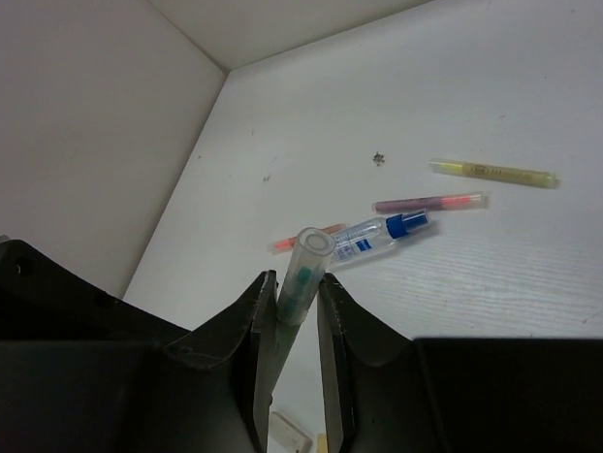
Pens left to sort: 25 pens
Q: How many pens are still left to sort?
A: There are 25 pens left to sort.
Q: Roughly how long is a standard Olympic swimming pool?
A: 50 metres
Q: At what distance from the camera does the orange pen seen at 284,244 appear? Roughly is fine.
A: 20 inches.
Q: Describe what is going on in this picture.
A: A black gripper is holding a clear, pen-like tube with some green inside it. Beyond it, several coloured pen-like sticks and a small clear bottle with a blue cap lie on a white surface. Pale walls rise at the left and back.
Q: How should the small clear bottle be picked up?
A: Grip it gently around the middle so that it isn't squeezed hard or sent rolling.
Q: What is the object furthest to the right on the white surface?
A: It is a yellow pen-like stick with pale ends.
Q: Which is closer to the camera if you compare the surface at 262,112 and the yellow pen seen at 493,172?
A: The yellow pen seen at 493,172.
